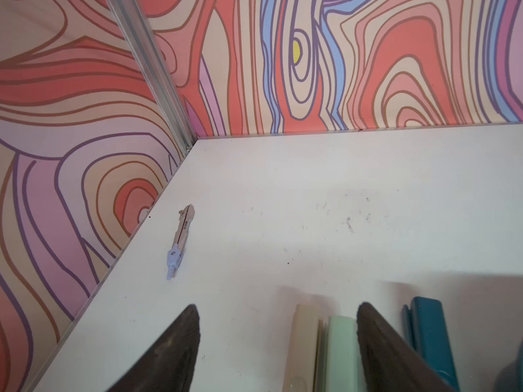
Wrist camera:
| Gripper-view vertical move to the beige plier near (303,340) | down |
| end-effector offset to the pale green plier near (340,348) (mm; positive means right and down and forward) | (50, 82, 36) |
| lateral move to align with the beige plier near (303,340) (mm; use signs: + is right) | 24 |
| gripper advance to level with the beige plier near (303,340) (mm) | 44 |
